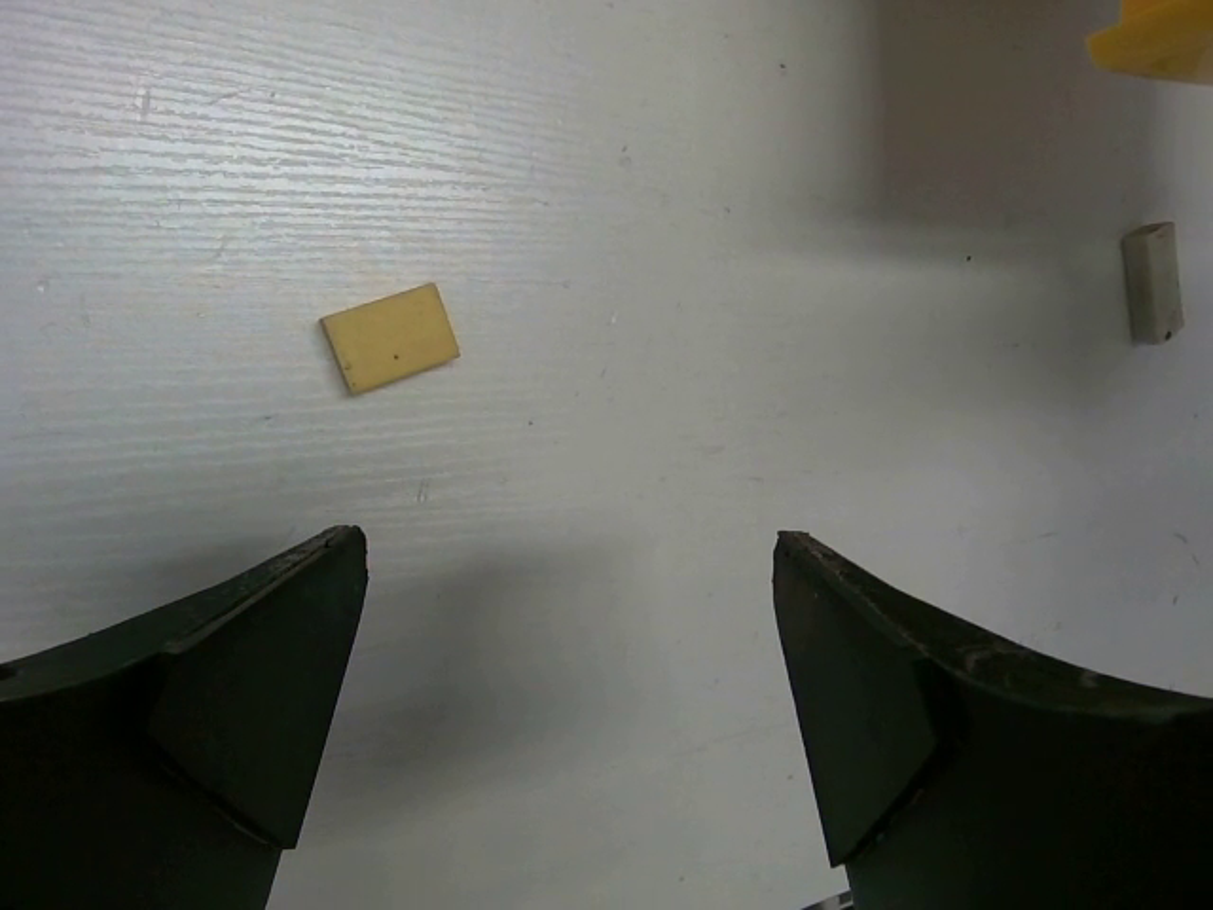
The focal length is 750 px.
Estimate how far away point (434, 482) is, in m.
0.23
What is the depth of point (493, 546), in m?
0.24
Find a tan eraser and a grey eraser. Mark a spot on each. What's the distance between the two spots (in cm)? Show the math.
Tan eraser: pixel (398, 336), depth: about 20.7 cm
Grey eraser: pixel (1147, 247), depth: about 33.9 cm
Offset across the image: about 31.7 cm
Depth offset = 33.9 - 20.7 = 13.2 cm
Straight-line distance = sqrt(offset across the image^2 + depth offset^2) = sqrt(31.7^2 + 13.2^2) = 34.3 cm
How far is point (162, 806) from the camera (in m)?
0.08
